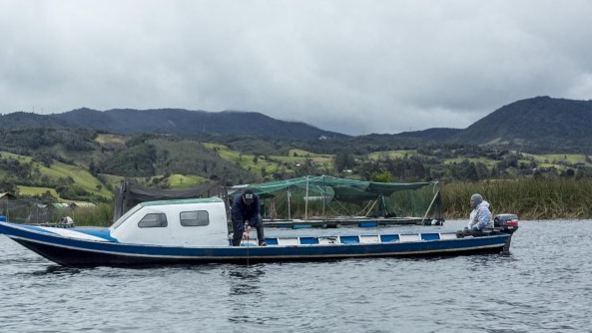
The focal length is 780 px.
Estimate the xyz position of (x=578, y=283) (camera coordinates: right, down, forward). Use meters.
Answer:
(8.16, 3.42, 23.26)

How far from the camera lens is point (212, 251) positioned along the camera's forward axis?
28097 mm

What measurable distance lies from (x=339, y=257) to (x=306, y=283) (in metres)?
6.68

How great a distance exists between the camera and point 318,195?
53.8 m

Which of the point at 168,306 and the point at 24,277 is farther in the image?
the point at 24,277

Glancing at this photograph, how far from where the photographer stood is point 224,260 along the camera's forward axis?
93.5 feet

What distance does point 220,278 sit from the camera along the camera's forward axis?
24.7m

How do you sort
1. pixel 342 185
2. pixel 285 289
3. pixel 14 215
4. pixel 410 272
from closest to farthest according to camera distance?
pixel 285 289
pixel 410 272
pixel 342 185
pixel 14 215

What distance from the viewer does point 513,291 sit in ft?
70.5

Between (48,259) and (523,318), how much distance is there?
1955 centimetres

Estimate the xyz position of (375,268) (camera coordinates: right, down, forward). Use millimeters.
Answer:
(2798, 3618, 27699)

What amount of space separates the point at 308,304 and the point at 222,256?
9.85 metres

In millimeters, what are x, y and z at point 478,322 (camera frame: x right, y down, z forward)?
(3764, 3241, 16403)

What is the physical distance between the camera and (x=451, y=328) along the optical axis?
1570cm

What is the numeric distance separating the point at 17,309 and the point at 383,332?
368 inches

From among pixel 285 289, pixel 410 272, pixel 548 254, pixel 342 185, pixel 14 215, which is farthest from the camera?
pixel 14 215

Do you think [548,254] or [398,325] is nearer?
[398,325]

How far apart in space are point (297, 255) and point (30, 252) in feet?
57.8

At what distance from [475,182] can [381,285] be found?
4627 centimetres

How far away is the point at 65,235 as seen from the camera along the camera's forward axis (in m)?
28.0

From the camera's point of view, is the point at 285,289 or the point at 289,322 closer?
the point at 289,322

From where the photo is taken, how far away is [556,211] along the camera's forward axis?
6193 cm

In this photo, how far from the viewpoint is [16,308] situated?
62.3ft
